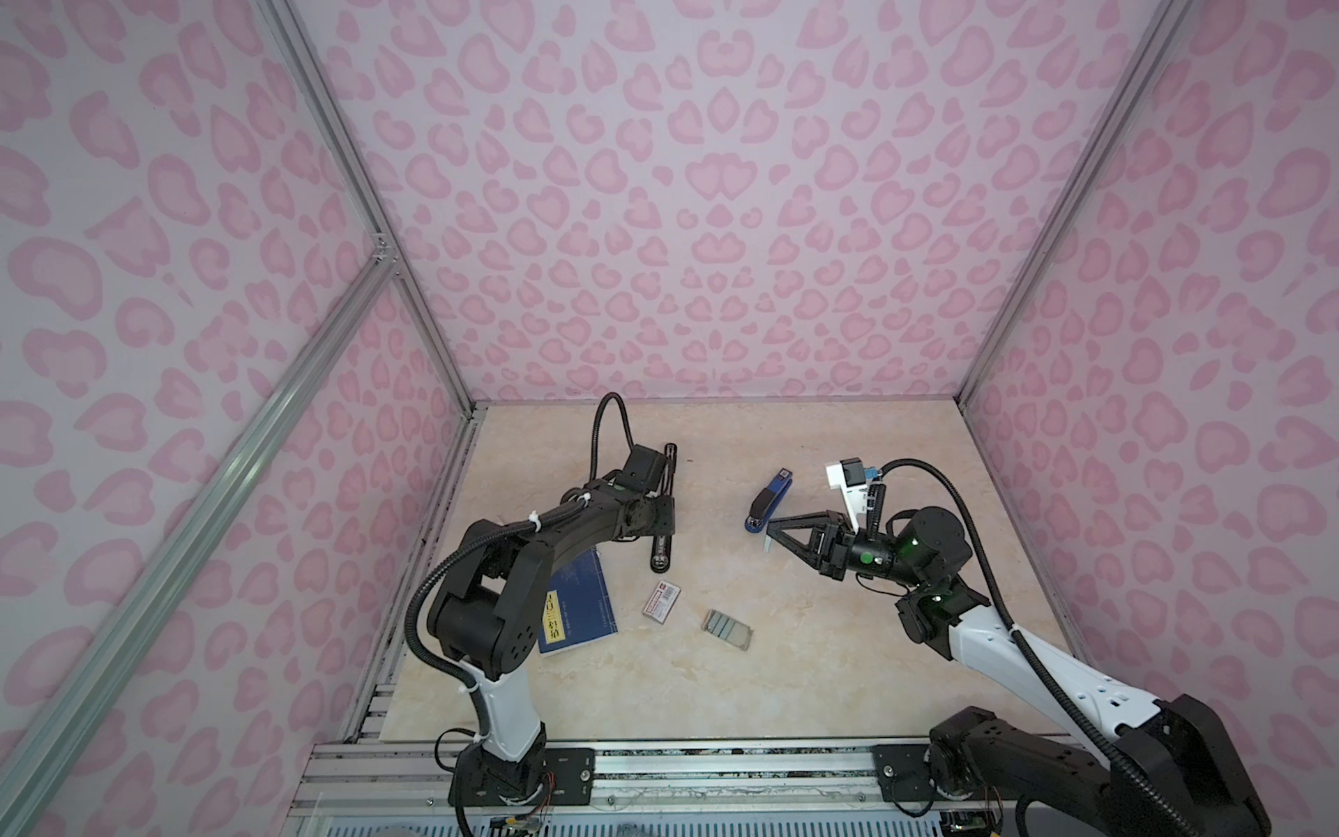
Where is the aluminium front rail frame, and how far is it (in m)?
(830, 791), 0.735 m
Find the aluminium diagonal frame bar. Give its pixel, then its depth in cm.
(162, 574), 52.5 cm
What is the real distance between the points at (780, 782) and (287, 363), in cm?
91.4
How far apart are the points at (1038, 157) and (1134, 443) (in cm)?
49.1
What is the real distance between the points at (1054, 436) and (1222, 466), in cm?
30.8
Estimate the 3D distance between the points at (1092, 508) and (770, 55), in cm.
91.0
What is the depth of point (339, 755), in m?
0.773
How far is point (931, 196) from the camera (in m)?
0.913
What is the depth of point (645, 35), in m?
0.743
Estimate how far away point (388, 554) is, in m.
0.968
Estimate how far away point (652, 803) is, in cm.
72.7
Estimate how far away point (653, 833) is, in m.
0.707
